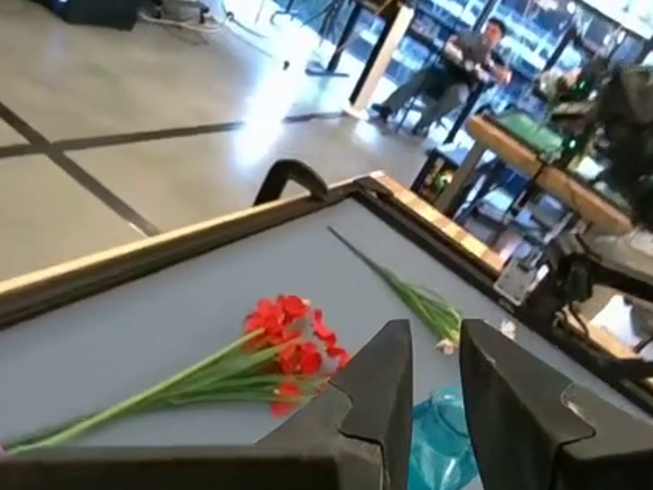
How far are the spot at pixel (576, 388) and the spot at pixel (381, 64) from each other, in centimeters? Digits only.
451

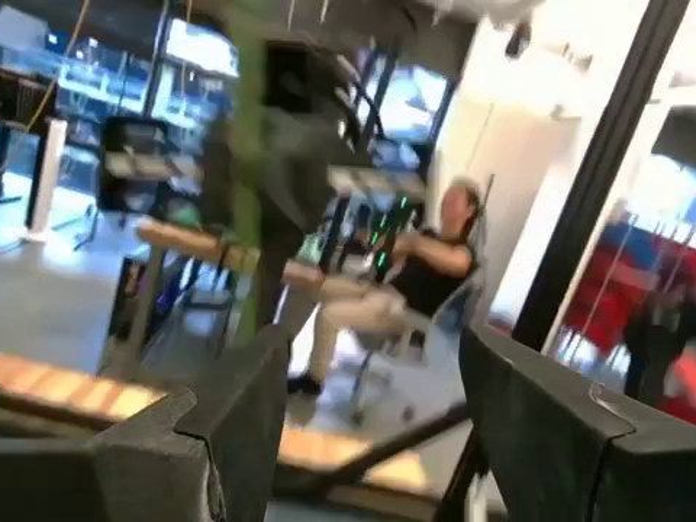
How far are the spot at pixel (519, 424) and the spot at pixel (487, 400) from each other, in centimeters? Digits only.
1

